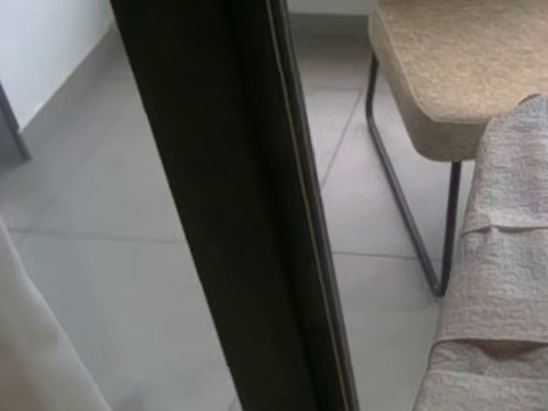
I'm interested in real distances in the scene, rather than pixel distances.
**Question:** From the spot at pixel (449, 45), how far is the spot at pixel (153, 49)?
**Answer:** 97 cm

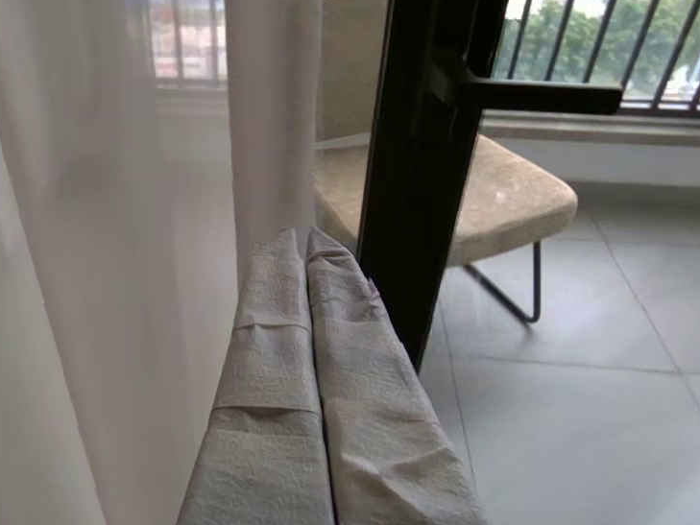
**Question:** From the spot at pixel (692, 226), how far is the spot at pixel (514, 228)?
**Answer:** 94 cm

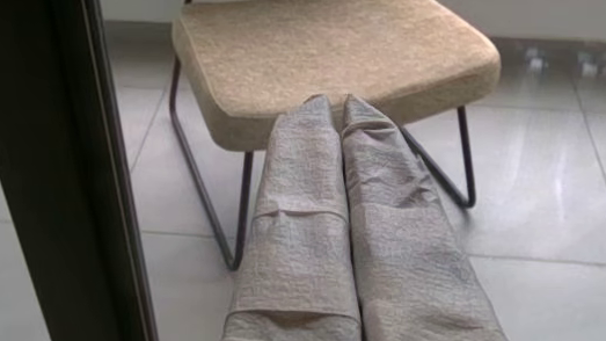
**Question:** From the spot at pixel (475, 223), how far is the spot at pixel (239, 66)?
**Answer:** 62 cm

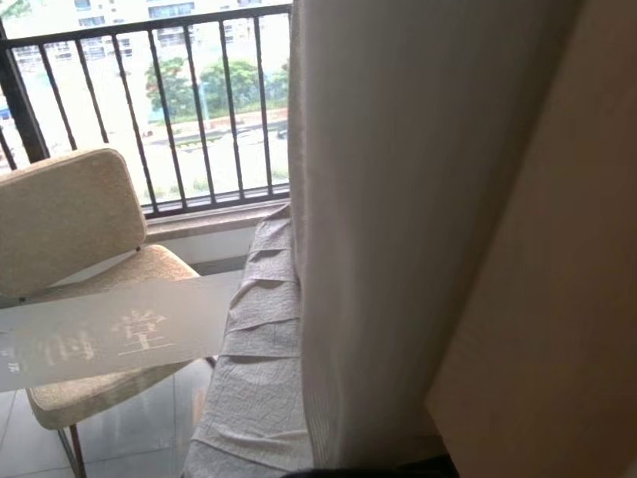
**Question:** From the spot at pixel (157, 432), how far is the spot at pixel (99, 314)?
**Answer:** 137 cm

